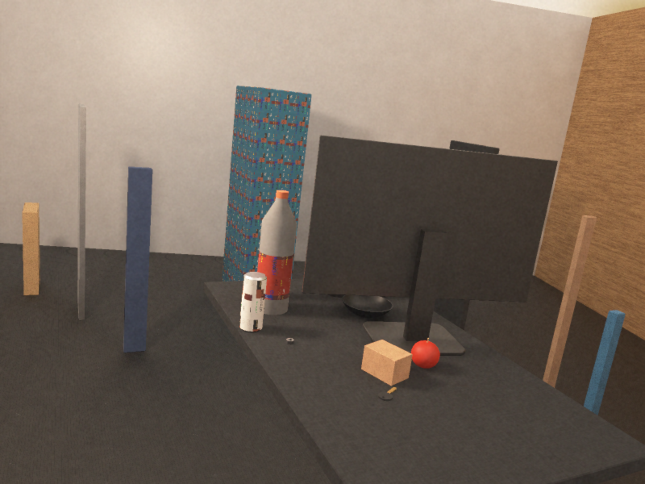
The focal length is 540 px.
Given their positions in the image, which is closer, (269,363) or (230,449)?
(269,363)

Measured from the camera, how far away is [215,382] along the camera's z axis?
2766 millimetres

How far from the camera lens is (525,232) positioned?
1299 mm

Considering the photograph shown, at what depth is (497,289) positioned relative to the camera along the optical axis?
1.326 meters

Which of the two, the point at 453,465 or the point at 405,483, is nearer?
the point at 405,483

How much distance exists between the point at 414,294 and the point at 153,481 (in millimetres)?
1386

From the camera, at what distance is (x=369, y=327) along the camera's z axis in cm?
133.4

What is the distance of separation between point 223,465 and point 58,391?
0.940 meters

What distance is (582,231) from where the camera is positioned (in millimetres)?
2566

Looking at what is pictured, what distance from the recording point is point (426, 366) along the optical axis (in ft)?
3.798

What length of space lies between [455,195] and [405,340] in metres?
0.362

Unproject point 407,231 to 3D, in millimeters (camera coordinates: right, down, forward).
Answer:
(196, -25, 1236)

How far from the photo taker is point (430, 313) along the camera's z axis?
1275 millimetres

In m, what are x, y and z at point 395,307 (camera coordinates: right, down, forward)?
(0.207, 0.186, 1.523)

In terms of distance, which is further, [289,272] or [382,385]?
[289,272]

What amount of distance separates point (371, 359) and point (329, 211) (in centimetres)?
33.0

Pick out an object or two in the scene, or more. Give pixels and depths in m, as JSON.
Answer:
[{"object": "bottle", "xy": [277, 253], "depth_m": 1.327}, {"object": "monitor", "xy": [423, 229], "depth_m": 1.238}, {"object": "box", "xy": [386, 362], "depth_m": 1.085}, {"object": "can", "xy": [253, 302], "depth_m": 1.227}]

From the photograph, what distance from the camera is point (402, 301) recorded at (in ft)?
5.193
